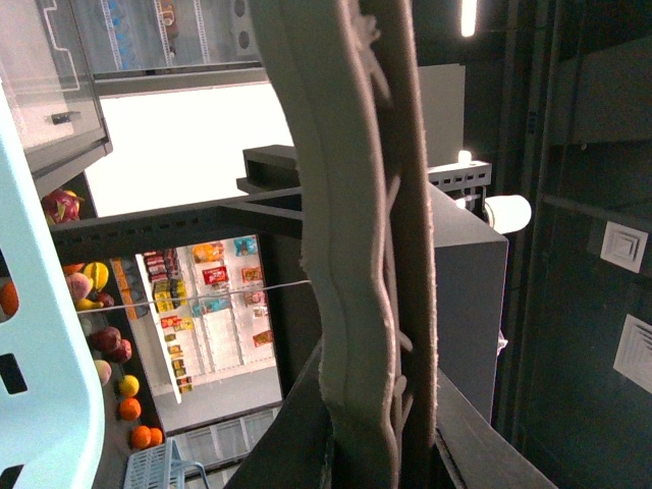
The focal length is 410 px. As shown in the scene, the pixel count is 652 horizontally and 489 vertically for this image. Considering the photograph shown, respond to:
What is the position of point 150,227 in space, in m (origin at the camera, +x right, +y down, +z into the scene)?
(-0.269, -0.032, 0.621)

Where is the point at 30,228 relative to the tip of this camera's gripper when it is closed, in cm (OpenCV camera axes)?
(-15.0, -3.1, 9.0)

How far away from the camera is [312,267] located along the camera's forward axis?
6.7 centimetres

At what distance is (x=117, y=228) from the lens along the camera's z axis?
0.603 metres

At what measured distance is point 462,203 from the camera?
0.809m

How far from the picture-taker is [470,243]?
0.301m

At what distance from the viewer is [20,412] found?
8.23 inches

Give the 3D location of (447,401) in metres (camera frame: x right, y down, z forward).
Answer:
(0.022, 0.028, 0.074)

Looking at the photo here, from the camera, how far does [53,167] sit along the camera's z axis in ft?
2.653

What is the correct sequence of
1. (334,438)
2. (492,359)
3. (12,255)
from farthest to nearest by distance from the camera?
(492,359), (12,255), (334,438)

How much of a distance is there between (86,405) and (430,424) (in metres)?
0.219

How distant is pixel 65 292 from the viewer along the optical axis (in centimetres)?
21.7

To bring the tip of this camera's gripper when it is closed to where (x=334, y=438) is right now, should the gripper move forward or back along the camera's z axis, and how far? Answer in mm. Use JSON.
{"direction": "back", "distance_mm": 34}

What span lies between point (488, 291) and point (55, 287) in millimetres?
288

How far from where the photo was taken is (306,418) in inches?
2.72

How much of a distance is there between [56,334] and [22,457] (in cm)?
6.1

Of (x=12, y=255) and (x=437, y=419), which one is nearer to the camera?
(x=437, y=419)

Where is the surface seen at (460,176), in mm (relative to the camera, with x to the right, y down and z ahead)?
(260, -138, 778)

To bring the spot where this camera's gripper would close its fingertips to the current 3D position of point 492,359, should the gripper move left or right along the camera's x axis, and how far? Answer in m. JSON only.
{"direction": "right", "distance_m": 0.132}

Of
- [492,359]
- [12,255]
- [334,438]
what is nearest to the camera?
[334,438]

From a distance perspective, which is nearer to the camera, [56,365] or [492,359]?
[56,365]

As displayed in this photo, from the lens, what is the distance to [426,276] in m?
0.067

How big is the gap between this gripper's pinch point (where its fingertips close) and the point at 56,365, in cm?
19.2

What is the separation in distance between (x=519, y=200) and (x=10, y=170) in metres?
0.887

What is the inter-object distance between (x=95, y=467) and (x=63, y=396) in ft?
0.138

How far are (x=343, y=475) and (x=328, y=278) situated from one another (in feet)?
0.110
